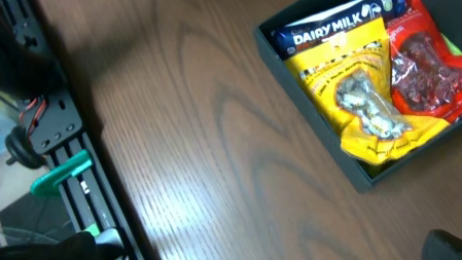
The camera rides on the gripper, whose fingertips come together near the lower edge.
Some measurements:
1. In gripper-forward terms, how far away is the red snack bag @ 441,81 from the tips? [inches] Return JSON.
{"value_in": 9.5}
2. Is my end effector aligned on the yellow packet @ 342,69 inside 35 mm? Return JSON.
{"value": false}
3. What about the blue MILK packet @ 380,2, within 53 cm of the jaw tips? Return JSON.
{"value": true}
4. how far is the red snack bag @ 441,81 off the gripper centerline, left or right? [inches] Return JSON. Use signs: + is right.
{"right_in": 7.0}
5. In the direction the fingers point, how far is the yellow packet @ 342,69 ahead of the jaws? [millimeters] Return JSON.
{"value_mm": 246}
